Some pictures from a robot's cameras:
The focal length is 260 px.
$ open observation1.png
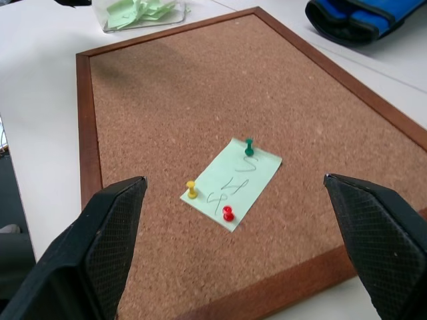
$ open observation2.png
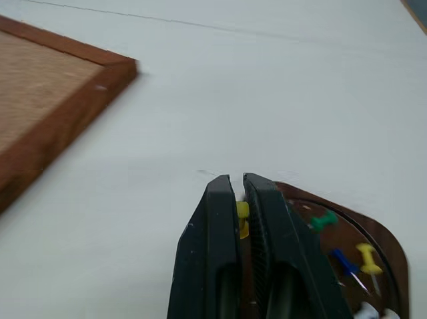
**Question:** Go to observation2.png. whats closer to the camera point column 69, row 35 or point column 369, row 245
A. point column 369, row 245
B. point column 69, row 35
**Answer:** A.

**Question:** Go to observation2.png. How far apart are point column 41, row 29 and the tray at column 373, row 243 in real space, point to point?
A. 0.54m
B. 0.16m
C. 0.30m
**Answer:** C.

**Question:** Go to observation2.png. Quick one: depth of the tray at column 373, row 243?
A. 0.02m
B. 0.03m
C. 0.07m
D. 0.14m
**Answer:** D.

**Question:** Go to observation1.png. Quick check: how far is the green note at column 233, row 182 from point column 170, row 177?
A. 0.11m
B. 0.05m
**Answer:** B.

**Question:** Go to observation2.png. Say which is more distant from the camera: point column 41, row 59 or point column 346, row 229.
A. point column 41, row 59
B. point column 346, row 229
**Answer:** A.

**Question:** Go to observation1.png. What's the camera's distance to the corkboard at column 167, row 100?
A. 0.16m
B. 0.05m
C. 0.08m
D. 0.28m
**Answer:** D.

